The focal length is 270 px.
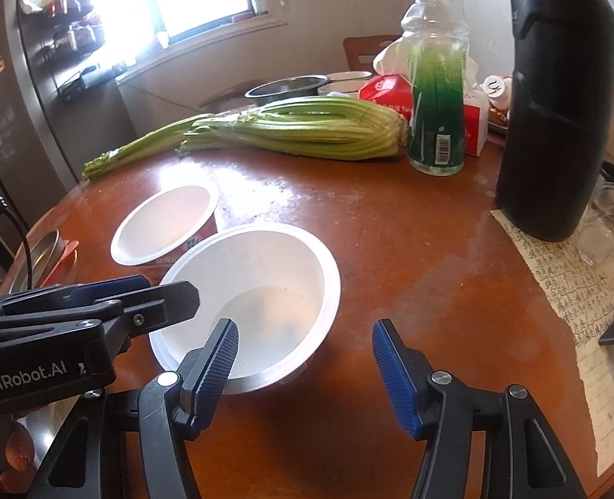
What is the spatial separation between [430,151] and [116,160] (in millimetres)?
654

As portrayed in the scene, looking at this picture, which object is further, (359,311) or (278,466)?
(359,311)

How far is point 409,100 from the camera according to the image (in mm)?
296

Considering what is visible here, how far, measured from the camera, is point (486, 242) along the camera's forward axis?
19.7cm

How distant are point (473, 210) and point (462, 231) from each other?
0.122 ft

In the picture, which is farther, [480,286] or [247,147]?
[247,147]

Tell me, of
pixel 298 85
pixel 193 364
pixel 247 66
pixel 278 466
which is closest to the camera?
pixel 193 364

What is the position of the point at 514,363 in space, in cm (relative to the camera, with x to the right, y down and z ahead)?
(13.0, 7.1, 12.5)

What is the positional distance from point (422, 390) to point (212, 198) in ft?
0.653

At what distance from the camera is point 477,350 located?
5.46 inches

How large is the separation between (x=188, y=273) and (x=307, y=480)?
14.2 cm

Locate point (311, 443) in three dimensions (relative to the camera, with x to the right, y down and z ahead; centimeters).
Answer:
(0.3, 10.5, 12.2)

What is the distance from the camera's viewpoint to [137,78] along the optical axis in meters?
1.018

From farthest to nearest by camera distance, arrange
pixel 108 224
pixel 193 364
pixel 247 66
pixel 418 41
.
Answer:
pixel 247 66, pixel 108 224, pixel 418 41, pixel 193 364

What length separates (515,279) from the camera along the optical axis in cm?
16.6

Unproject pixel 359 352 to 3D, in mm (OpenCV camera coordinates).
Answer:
(32, 63, 157)

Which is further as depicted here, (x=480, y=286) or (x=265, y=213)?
(x=265, y=213)

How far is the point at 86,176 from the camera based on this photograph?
52.7 cm

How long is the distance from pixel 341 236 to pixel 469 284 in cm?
11.3

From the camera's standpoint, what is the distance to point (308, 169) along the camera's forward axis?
0.324 meters

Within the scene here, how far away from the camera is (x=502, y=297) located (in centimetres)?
15.9

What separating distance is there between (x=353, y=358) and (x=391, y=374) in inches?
2.64

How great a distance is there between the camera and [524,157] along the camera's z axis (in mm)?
165
